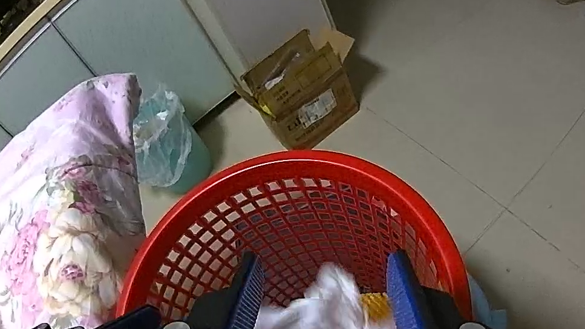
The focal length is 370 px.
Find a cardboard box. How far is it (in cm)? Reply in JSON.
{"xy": [299, 89], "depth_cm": 101.0}
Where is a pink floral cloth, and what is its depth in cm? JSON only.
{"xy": [41, 239], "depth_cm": 24.4}
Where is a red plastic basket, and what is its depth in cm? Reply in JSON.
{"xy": [303, 209], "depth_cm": 25.3}
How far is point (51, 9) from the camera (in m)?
0.811
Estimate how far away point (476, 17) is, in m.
1.282
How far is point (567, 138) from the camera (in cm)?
87.5
